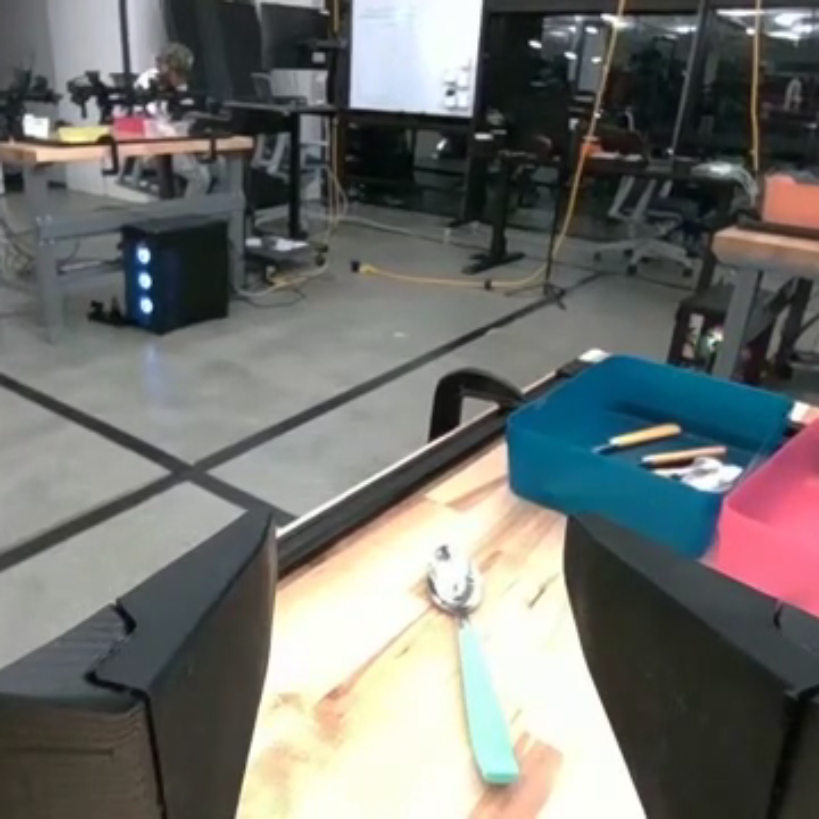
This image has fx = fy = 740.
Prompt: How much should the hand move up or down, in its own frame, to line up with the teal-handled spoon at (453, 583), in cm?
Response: Move the gripper 22.3 cm down.

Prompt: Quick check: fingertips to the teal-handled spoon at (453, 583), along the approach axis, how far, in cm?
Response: 33.7 cm.

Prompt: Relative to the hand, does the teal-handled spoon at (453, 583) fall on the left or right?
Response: My answer: right.

